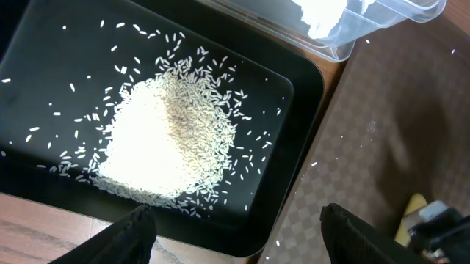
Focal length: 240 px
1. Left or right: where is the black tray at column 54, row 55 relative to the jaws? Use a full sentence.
For alignment with the black tray at column 54, row 55, the direction of travel is left.
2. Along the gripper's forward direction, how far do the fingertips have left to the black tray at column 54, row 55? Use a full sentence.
The fingertips would come level with the black tray at column 54, row 55 after a forward move of 5.4 inches.
